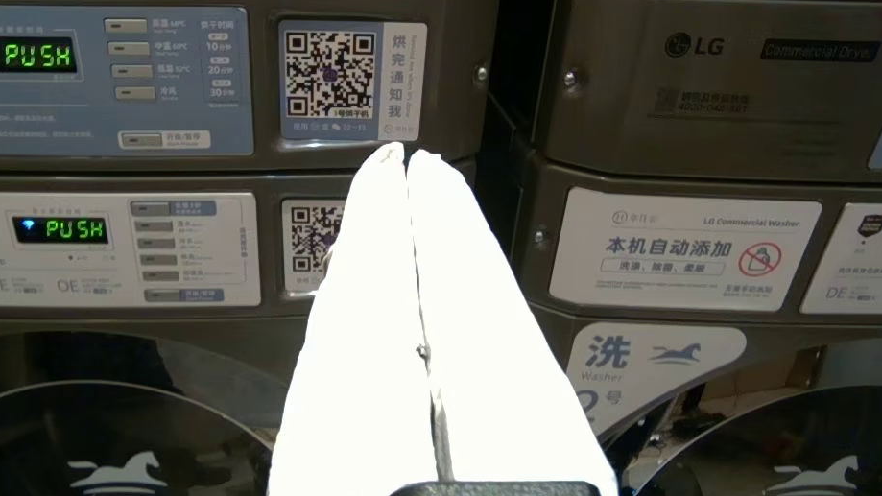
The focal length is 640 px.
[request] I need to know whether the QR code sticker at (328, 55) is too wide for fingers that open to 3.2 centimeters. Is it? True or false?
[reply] true
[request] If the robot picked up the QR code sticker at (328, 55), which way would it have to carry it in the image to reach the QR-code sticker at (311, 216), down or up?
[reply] down
